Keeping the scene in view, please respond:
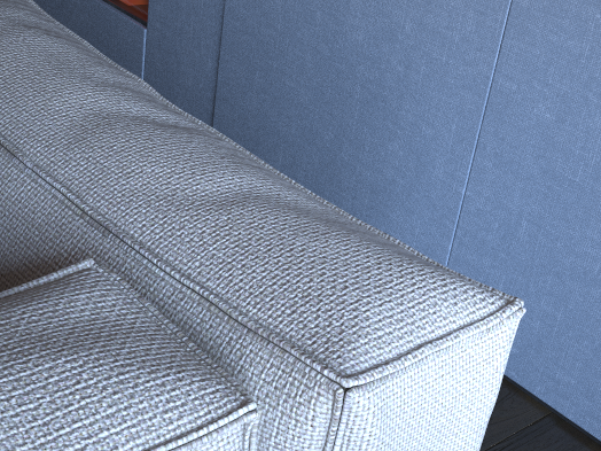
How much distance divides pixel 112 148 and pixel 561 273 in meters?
0.97

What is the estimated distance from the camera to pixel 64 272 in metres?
0.95

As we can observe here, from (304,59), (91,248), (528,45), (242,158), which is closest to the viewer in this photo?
(91,248)

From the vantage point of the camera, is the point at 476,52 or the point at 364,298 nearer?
the point at 364,298

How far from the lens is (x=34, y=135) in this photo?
3.93ft

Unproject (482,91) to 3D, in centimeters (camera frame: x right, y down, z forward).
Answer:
(34, -25, 188)

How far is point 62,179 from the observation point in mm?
1137

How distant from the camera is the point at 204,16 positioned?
8.17 ft

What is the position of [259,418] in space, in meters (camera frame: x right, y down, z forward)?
(-0.03, 0.16, 0.82)

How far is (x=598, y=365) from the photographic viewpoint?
5.94ft

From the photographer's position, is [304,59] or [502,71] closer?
[502,71]

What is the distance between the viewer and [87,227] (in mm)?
1082

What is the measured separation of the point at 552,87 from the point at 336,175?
24.3 inches

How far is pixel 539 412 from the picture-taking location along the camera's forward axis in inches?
75.7

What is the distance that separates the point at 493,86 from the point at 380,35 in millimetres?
301

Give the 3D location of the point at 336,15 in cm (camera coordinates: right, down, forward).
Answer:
(8, -44, 214)

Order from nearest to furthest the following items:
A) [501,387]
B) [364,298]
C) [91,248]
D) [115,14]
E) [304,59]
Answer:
[364,298] → [91,248] → [501,387] → [304,59] → [115,14]

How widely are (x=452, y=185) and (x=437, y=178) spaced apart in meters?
0.04

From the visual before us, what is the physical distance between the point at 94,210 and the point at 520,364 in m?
1.12

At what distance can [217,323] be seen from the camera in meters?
0.95

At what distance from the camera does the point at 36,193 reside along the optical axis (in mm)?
1141

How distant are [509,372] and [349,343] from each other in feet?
3.83

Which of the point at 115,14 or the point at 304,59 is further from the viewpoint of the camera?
the point at 115,14
